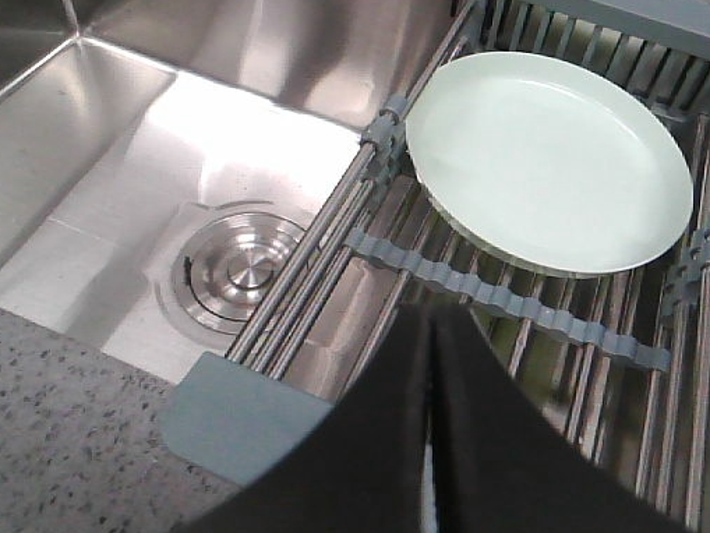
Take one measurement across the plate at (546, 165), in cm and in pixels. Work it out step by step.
True size ≈ 16.6 cm
Edges: (420, 95), (677, 238)
Size in the image = √((677 - 420)² + (238 - 95)²) = 294 px
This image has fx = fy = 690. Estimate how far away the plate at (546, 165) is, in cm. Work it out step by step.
Distance = focal length · true size / size in the image = 690 · 16.6 / 294 = 39.0 cm
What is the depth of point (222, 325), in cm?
46.5
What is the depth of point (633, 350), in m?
0.35
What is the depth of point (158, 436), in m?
0.22
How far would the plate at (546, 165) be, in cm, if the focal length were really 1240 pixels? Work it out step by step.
Distance = focal length · true size / size in the image = 1240 · 16.6 / 294 = 70.0 cm
